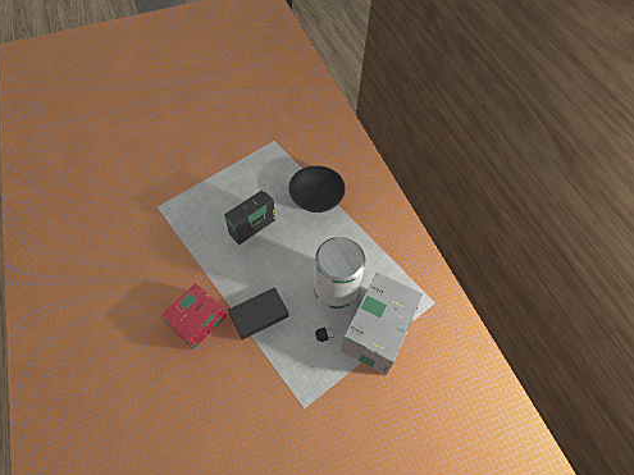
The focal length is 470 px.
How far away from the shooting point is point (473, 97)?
1110mm

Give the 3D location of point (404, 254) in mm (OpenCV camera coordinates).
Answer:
(151, 29, 826)

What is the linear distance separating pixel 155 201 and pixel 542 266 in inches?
33.18

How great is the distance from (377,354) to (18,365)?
546mm

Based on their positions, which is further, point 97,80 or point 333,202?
point 97,80

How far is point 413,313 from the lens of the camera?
697mm

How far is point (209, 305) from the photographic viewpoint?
726 millimetres

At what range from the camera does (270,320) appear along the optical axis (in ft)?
2.406

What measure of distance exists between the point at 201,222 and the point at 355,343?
36.4cm

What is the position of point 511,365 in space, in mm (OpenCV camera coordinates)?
(536, 353, 1331)

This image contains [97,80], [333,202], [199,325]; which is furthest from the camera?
[97,80]

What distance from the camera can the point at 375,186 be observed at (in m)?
0.901

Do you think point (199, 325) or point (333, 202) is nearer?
point (199, 325)

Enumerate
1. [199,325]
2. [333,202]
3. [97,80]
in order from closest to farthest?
1. [199,325]
2. [333,202]
3. [97,80]

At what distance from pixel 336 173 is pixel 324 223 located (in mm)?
99

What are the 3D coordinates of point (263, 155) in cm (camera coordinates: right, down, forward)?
(-10.8, -16.5, 93.2)

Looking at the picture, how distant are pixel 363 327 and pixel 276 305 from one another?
0.484 feet

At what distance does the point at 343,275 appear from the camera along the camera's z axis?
2.223 ft

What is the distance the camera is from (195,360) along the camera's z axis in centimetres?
71.8

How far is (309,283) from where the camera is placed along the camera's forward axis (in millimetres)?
791

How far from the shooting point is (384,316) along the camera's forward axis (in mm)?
692

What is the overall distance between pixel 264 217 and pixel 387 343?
0.303 meters
